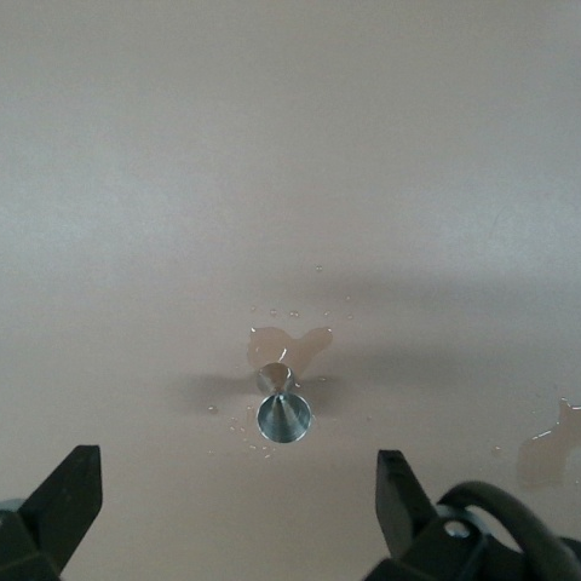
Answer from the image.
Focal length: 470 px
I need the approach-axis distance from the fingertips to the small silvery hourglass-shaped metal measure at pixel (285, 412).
0.254 m
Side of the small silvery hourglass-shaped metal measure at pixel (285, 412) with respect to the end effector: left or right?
Right
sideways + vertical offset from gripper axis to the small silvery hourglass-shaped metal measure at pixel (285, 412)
Right by 0.024 m / down by 0.065 m
